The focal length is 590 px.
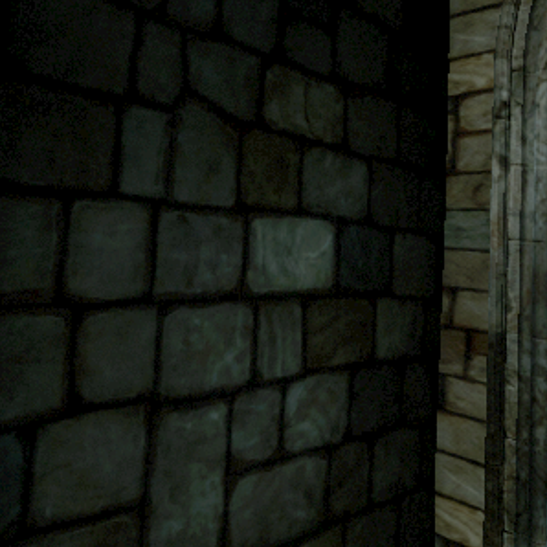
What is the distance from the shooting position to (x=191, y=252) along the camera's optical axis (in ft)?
7.62

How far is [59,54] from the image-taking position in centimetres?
189

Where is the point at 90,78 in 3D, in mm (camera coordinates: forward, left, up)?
(1970, 628, 679)

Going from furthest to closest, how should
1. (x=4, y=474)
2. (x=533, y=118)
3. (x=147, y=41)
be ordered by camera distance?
(x=533, y=118) → (x=147, y=41) → (x=4, y=474)

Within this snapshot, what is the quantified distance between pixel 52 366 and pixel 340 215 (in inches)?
58.9

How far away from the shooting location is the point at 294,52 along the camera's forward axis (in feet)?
8.49

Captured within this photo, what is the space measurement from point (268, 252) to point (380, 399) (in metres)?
1.13

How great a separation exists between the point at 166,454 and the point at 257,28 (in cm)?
176

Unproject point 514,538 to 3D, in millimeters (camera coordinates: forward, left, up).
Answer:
(3243, -1261, -1349)

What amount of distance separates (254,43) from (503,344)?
207cm

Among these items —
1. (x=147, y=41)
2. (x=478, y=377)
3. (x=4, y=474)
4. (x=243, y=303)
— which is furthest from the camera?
(x=478, y=377)

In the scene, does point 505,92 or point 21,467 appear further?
point 505,92

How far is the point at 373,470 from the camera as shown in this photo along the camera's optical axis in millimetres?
3188

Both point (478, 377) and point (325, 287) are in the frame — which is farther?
point (478, 377)

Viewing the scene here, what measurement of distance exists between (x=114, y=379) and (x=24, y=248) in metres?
0.56

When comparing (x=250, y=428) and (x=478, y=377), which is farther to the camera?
(x=478, y=377)

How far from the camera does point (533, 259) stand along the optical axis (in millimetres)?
3138

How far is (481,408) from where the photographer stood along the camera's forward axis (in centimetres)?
338

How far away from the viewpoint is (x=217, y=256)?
7.87 ft

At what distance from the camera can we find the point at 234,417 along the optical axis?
254 centimetres

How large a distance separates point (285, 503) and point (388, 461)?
75 cm

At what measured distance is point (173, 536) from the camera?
239cm

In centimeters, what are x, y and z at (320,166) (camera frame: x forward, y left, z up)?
(278, -23, 53)
